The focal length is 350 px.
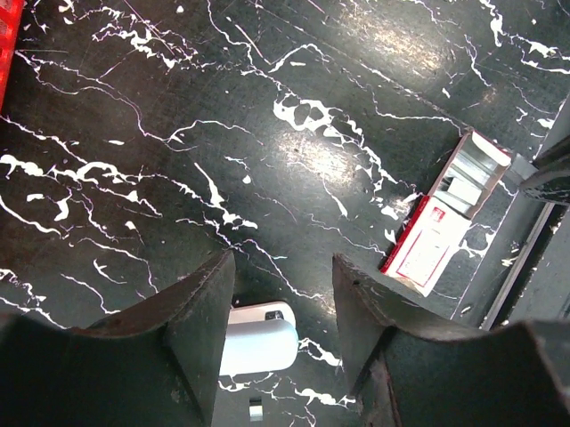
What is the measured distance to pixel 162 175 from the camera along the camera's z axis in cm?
24.9

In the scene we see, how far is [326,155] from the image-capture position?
0.258m

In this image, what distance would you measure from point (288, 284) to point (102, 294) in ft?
0.449

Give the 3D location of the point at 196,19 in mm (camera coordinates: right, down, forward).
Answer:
(-63, -138, 240)

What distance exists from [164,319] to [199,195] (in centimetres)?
18.3

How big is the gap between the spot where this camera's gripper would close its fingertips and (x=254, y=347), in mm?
91

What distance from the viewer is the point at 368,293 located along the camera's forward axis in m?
0.098

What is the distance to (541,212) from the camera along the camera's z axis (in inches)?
11.39

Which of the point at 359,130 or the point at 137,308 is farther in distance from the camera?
the point at 359,130

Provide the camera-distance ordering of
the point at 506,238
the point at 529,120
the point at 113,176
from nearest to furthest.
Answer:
the point at 113,176 < the point at 529,120 < the point at 506,238

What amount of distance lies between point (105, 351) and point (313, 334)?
0.241 m

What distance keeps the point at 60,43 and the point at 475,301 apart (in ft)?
1.239

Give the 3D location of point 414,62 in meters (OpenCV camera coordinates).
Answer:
(0.096, -0.115, 0.257)

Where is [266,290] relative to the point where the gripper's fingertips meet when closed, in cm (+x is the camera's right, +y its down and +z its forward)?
(-1.3, 3.7, 11.5)

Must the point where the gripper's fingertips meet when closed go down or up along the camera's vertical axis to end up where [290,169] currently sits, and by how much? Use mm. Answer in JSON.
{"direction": "up", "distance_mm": 54}

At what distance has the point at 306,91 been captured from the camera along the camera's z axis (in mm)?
252

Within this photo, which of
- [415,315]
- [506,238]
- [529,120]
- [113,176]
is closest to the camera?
[415,315]

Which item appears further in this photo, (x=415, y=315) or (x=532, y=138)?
(x=532, y=138)

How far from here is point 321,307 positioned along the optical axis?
269mm

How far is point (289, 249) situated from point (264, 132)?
0.088 meters

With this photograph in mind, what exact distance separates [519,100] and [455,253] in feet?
0.422

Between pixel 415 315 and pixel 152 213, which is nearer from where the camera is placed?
pixel 415 315

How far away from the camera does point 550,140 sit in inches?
10.75

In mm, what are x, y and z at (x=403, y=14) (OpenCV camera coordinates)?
(86, -149, 252)

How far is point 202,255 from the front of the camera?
0.257 meters

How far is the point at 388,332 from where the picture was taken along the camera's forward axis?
0.232 feet

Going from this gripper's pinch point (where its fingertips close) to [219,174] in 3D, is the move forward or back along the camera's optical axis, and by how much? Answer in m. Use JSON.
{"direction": "forward", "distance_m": 0.103}
